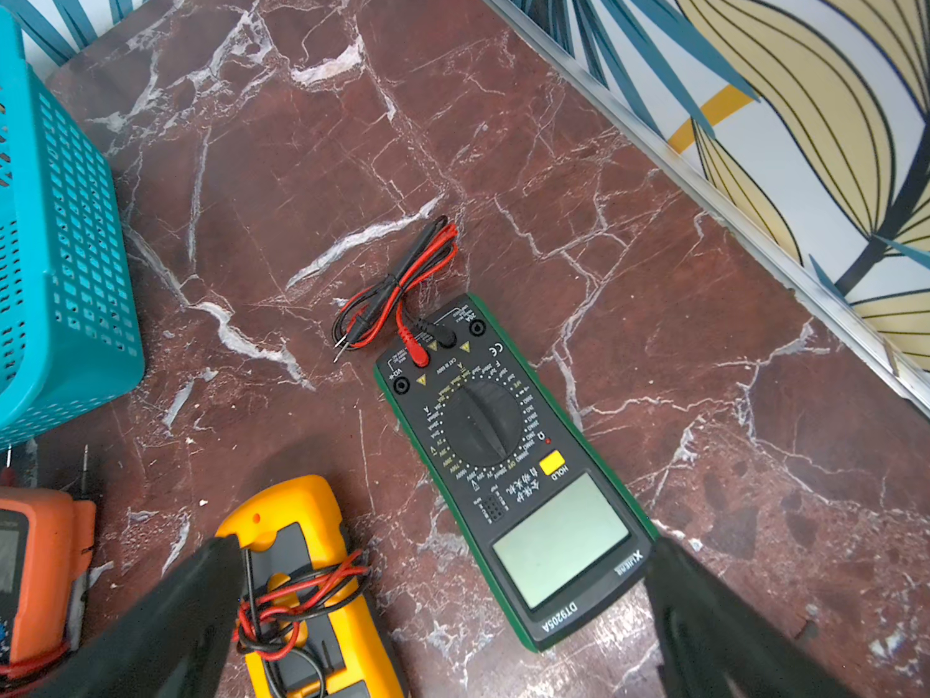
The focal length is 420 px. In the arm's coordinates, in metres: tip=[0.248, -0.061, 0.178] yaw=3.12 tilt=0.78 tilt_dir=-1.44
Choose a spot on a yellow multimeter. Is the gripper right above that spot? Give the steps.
Yellow multimeter: at (301, 598)
Spot straight below the gripper: (478, 501)
Offset right in the picture ~ -0.093 m
Offset up in the picture ~ -0.044 m
Picture right, in the arm's axes = (cos(yaw), sin(yaw)) = (cos(3.12), sin(3.12)) = (-1.000, 0.022)
Picture up, in the arm's axes = (-sin(yaw), cos(yaw)) = (-0.022, -1.000)
Move = offset right * picture right + offset up * picture up = -0.093 * (-1.000, 0.022) + (-0.044) * (-0.022, -1.000) = (0.094, 0.042) m
Goal = tip + move = (0.248, -0.061) + (0.094, 0.042) = (0.342, -0.019) m
Length of the move = sqrt(0.094**2 + 0.042**2) = 0.103 m
Lined up (within 0.02 m)? 0.103 >= 0.02, so no
